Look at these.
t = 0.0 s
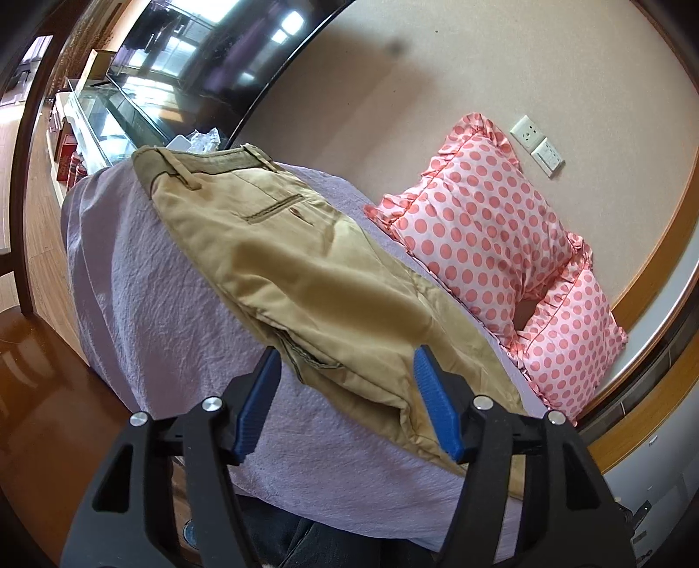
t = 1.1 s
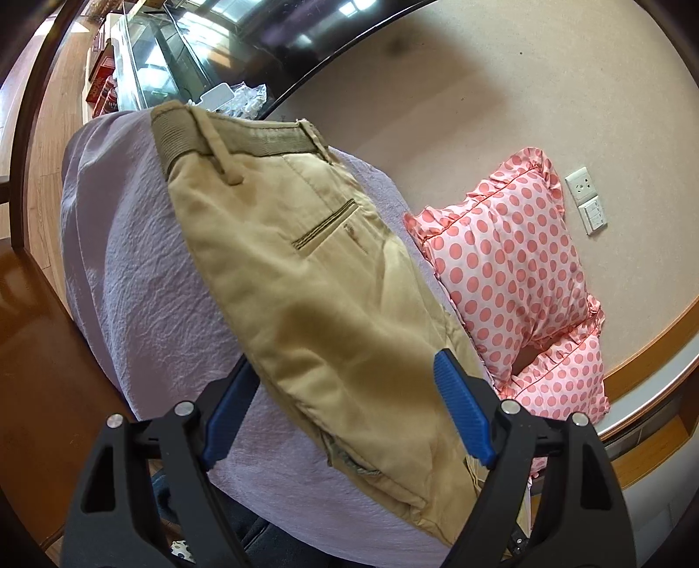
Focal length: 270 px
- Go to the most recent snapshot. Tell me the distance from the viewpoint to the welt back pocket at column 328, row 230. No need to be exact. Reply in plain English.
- That's 6 in.
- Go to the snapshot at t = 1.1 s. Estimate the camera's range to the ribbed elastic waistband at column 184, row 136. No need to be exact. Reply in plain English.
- It's 4 in away.
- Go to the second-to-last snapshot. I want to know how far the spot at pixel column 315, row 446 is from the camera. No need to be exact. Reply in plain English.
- The camera is 7 in from the spot at pixel column 315, row 446.
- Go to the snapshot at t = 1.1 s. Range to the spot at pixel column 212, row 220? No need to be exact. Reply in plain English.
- Around 4 in.
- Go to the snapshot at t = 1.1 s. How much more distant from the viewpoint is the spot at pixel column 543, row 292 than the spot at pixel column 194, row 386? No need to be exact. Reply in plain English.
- Approximately 15 in.
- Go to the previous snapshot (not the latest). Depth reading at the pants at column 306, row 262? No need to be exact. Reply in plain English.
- About 6 in from the camera.
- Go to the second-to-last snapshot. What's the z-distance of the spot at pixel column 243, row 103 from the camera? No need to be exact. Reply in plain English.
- Maybe 22 in.
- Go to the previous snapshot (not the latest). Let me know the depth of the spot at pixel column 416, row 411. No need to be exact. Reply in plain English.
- Around 6 in.
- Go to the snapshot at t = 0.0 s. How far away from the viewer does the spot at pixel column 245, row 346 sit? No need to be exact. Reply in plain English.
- Roughly 6 in.
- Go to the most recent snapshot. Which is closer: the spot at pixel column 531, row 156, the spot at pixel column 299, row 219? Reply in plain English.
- The spot at pixel column 299, row 219 is closer to the camera.
